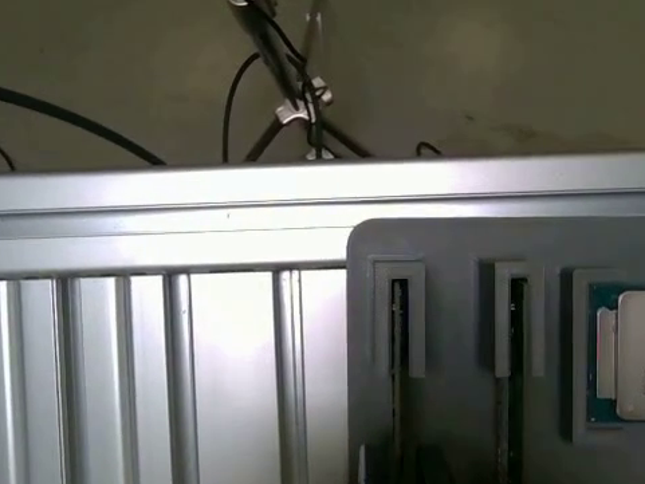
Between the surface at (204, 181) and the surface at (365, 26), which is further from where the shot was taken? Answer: surface at (365, 26)
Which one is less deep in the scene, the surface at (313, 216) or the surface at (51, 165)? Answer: surface at (313, 216)
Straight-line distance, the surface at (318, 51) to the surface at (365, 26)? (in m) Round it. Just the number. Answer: 0.11
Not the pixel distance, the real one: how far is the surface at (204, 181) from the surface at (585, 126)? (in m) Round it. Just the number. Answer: 1.02
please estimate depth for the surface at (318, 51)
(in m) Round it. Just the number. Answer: 1.06
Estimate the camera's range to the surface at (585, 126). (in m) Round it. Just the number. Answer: 1.02
